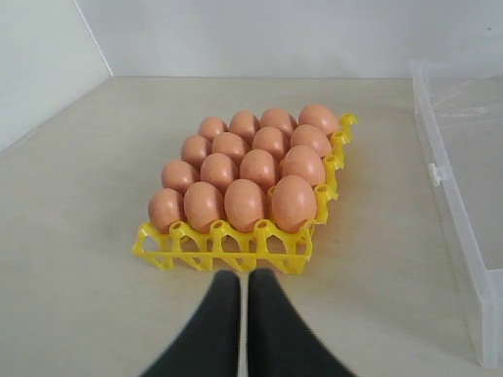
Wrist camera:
(1) How wide does the brown egg at column 293, row 205 measure? Tell me briefly.
Solution: Probably around 43 millimeters.
(2) From the camera, how far is the yellow tray? Tell me briefly.
Solution: About 459 millimeters.
